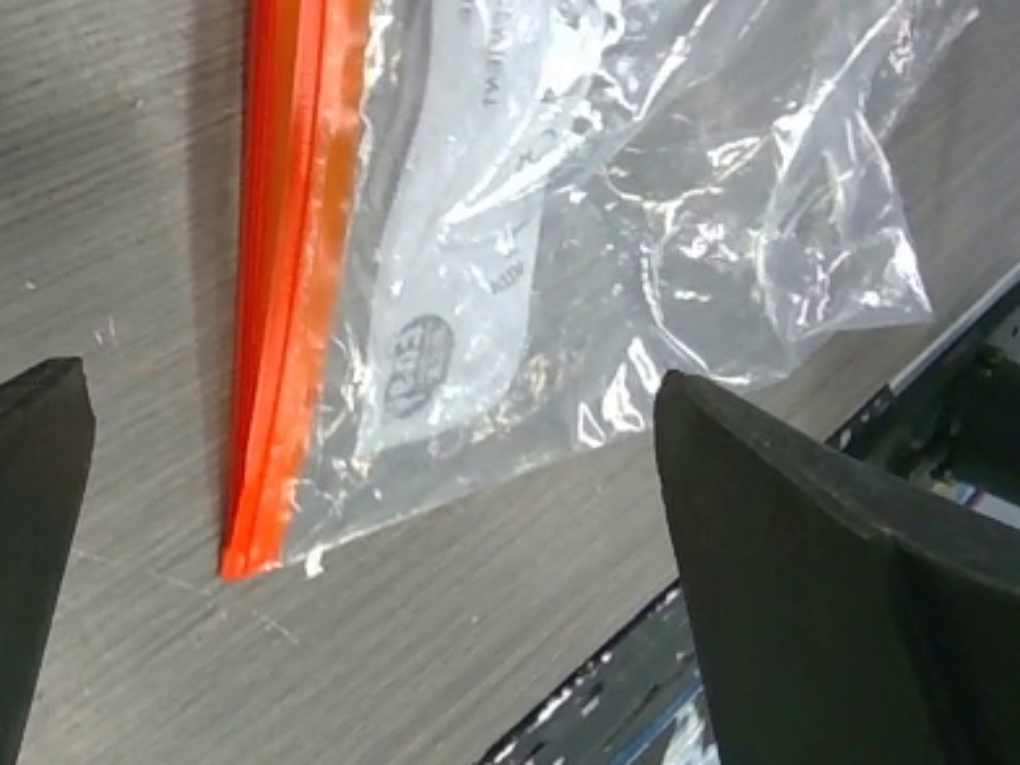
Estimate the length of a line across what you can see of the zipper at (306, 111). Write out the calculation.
Actual size ≈ 2.0 cm
Edge pixels: (245, 108), (357, 114)
Apparent size = √((357 - 245)² + (114 - 108)²) = 112 px
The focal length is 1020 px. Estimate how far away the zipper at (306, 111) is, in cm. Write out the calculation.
Depth = focal length · actual size / apparent size = 1020 · 2.0 / 112 = 18.2 cm
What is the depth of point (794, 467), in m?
0.103
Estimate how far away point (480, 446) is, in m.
0.264
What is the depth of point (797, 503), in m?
0.098
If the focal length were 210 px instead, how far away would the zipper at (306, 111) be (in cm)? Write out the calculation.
Depth = focal length · actual size / apparent size = 210 · 2.0 / 112 = 3.8 cm
